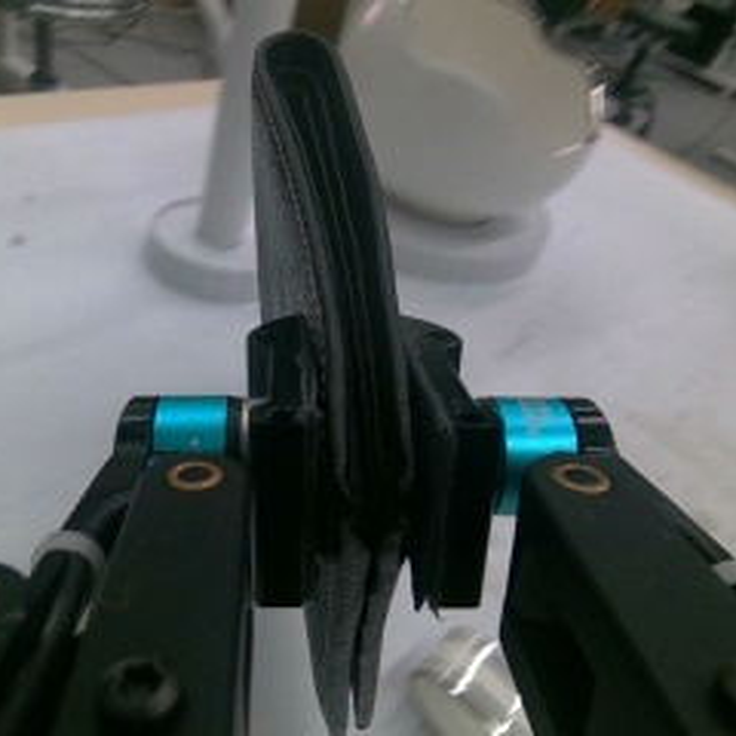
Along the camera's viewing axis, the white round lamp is 281 mm out.
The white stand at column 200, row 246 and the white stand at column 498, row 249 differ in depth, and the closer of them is the white stand at column 200, row 246.
